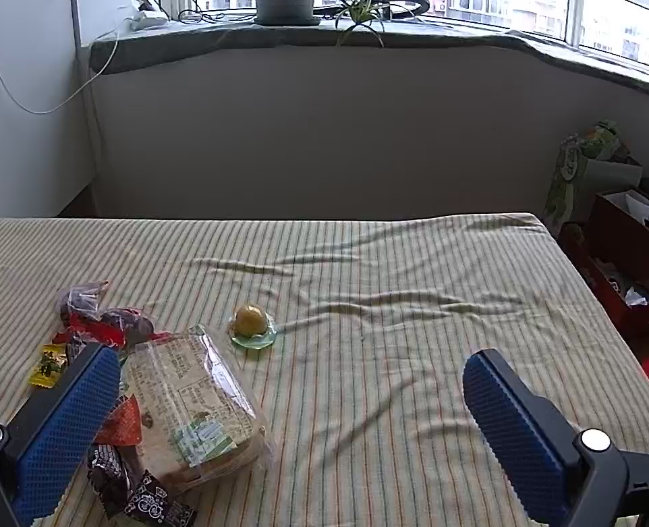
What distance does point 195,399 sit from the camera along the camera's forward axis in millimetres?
224

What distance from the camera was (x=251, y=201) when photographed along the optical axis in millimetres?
879

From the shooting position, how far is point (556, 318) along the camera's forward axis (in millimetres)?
336

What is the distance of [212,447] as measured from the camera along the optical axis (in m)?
0.207

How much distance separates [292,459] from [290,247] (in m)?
0.234

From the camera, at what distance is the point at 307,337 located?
0.326m

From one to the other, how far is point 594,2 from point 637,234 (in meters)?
1.287

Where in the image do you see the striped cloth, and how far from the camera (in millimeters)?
[420, 343], 324 millimeters

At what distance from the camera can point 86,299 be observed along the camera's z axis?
12.15 inches

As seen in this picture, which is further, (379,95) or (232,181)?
(232,181)

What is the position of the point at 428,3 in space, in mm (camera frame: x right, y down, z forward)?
(341, -794, 1080)

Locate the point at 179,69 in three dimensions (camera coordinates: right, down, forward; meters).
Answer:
(-0.282, -0.379, 0.717)

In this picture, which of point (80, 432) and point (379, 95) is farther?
point (379, 95)

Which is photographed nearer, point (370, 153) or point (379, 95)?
point (379, 95)

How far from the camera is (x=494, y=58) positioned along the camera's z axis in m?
0.711

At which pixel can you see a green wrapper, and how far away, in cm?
(252,326), 32.0 cm

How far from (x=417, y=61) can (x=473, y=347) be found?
0.606 m

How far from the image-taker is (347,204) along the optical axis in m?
0.883

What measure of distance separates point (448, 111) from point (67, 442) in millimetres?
841

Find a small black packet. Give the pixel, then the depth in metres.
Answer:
[154, 507], 0.175 metres
